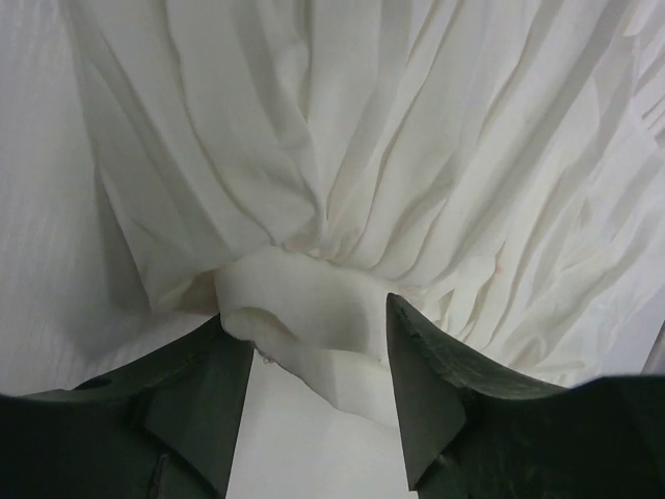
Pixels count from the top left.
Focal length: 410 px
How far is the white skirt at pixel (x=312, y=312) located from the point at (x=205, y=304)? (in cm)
3.7 cm
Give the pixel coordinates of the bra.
not in frame
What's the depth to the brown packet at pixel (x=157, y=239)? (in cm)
no brown packet in view
